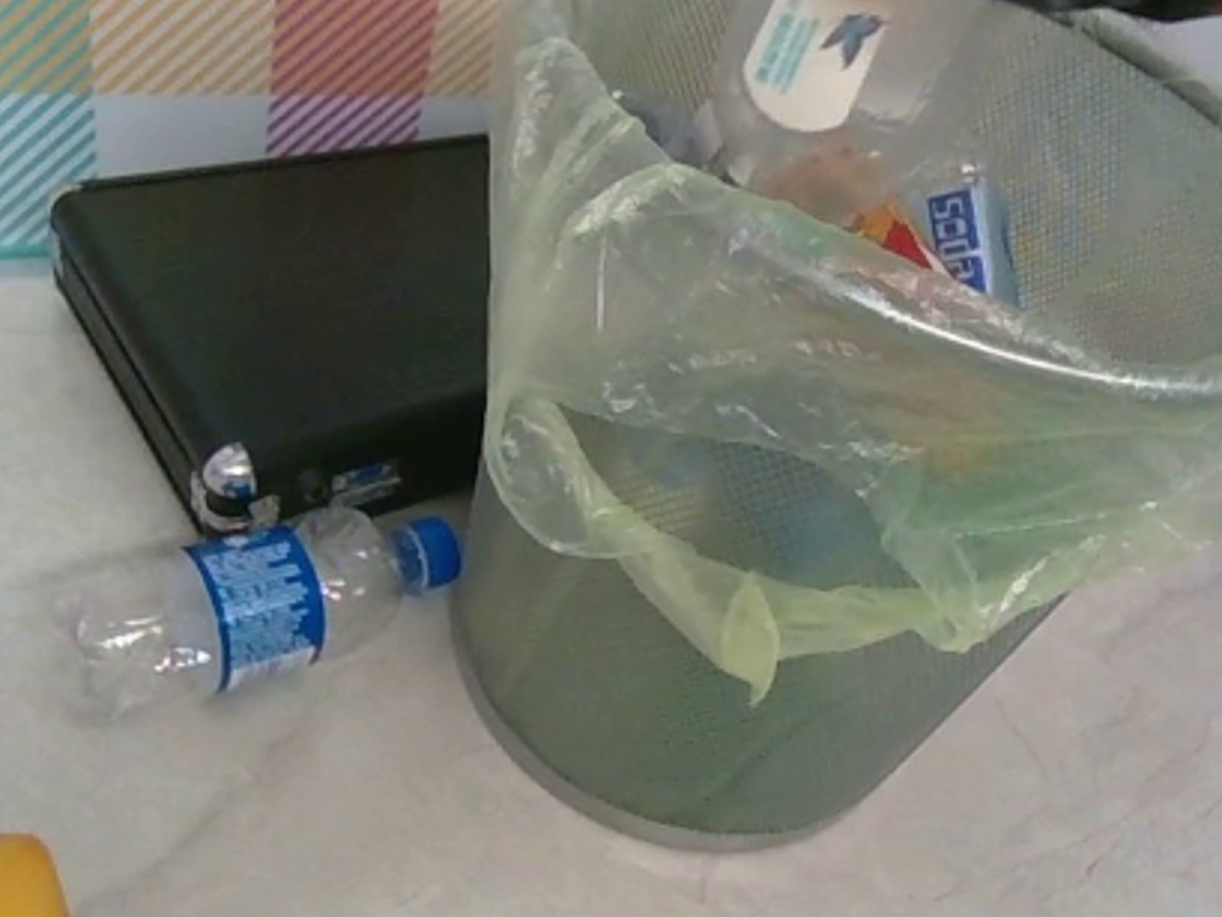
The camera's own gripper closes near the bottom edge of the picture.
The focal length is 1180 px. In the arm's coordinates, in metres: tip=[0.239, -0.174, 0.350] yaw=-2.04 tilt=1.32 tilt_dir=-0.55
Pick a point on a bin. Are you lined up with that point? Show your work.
Bin: at (799, 479)
Where the gripper would land, going straight down: below the picture
Error right in the picture ≈ 0.068 m
Error up in the picture ≈ 0.165 m
Picture right, in the arm's axes = (cos(yaw), sin(yaw)) = (cos(-2.04), sin(-2.04)) = (-0.452, -0.892)
Picture up, in the arm's axes = (-sin(yaw), cos(yaw)) = (0.892, -0.452)
Move = error right × picture right + error up × picture up = 0.068 × (-0.452, -0.892) + 0.165 × (0.892, -0.452) = (0.116, -0.135) m
Target = tip + move = (0.239, -0.174) + (0.116, -0.135) = (0.355, -0.309) m
Length of the move = √(0.116² + (-0.135)²) = 0.178 m
Lined up (within 0.02 m)? 0.178 ≥ 0.02, so no
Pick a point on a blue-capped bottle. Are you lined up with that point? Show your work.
Blue-capped bottle: at (210, 616)
Where the gripper would land, going straight down: below the picture
Error right in the picture ≈ -0.081 m
Error up in the picture ≈ 0.236 m
Picture right, in the arm's axes = (cos(yaw), sin(yaw)) = (cos(-2.04), sin(-2.04)) = (-0.452, -0.892)
Picture up, in the arm's axes = (-sin(yaw), cos(yaw)) = (0.892, -0.452)
Move = error right × picture right + error up × picture up = -0.081 × (-0.452, -0.892) + 0.236 × (0.892, -0.452) = (0.247, -0.034) m
Target = tip + move = (0.239, -0.174) + (0.247, -0.034) = (0.486, -0.208) m
Length of the move = √(0.247² + (-0.034)²) = 0.249 m
Lined up (within 0.02 m)? 0.249 ≥ 0.02, so no
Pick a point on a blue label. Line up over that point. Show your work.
Blue label: at (261, 577)
Where the gripper would land, going straight down: below the picture
Error right in the picture ≈ -0.067 m
Error up in the picture ≈ 0.252 m
Picture right, in the arm's axes = (cos(yaw), sin(yaw)) = (cos(-2.04), sin(-2.04)) = (-0.452, -0.892)
Picture up, in the arm's axes = (-sin(yaw), cos(yaw)) = (0.892, -0.452)
Move = error right × picture right + error up × picture up = -0.067 × (-0.452, -0.892) + 0.252 × (0.892, -0.452) = (0.255, -0.054) m
Target = tip + move = (0.239, -0.174) + (0.255, -0.054) = (0.494, -0.228) m
Length of the move = √(0.255² + (-0.054)²) = 0.261 m
Lined up before moving (within 0.02 m)? 0.261 ≥ 0.02, so no
